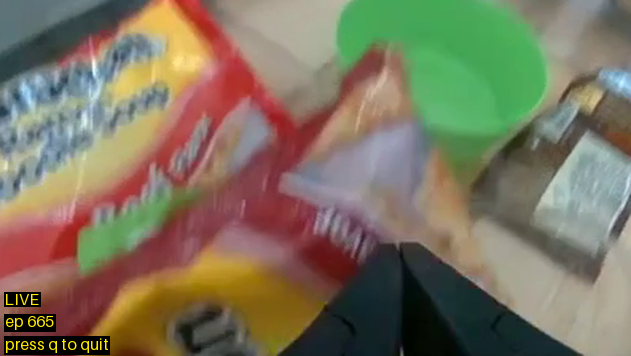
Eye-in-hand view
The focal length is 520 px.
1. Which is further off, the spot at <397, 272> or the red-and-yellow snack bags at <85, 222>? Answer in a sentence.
In this photo, of the spot at <397, 272> and the red-and-yellow snack bags at <85, 222>, the more distant one is the red-and-yellow snack bags at <85, 222>.
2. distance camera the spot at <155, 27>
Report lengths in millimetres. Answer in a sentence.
The spot at <155, 27> has a depth from the camera of 200 millimetres.
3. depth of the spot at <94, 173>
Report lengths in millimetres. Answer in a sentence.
Seen from the camera, the spot at <94, 173> lies at a depth of 162 millimetres.
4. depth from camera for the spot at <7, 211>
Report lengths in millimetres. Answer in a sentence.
Seen from the camera, the spot at <7, 211> lies at a depth of 154 millimetres.
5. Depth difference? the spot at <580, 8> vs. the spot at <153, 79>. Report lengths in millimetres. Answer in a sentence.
The depth of the spot at <580, 8> exceeds that of the spot at <153, 79> by 201 millimetres.
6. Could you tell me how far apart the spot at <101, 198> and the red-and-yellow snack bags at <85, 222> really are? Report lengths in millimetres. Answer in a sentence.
The distance from the spot at <101, 198> to the red-and-yellow snack bags at <85, 222> is 8 millimetres.
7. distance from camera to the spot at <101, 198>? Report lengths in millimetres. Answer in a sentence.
Measured from the camera, the spot at <101, 198> is 159 millimetres away.
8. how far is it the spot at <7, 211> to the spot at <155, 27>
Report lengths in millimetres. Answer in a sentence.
The distance separating the spot at <7, 211> and the spot at <155, 27> is roughly 85 millimetres.
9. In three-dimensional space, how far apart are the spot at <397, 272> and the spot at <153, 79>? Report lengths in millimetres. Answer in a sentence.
As the crow flies, the spot at <397, 272> to the spot at <153, 79> is 130 millimetres.
